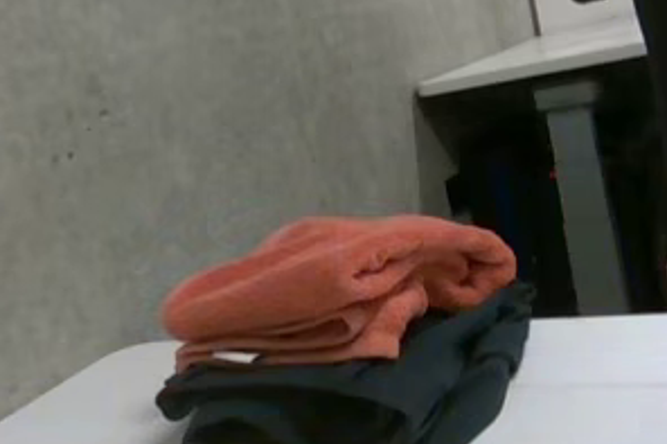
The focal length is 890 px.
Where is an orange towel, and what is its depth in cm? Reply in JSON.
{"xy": [332, 291], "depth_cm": 54.1}
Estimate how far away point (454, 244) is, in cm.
61.0
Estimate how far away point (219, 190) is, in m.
1.14
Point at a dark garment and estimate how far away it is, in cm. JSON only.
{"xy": [352, 415], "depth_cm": 53.8}
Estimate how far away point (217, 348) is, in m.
0.63
